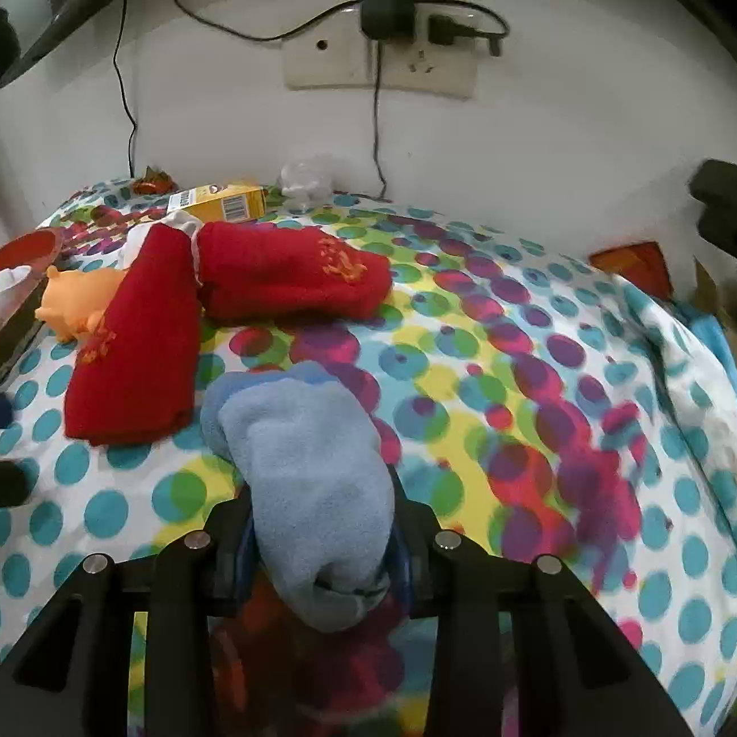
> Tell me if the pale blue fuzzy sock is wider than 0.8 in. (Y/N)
Y
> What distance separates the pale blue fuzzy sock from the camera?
I'd say 3.9 in.
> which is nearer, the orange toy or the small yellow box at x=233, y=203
The orange toy sits closer.
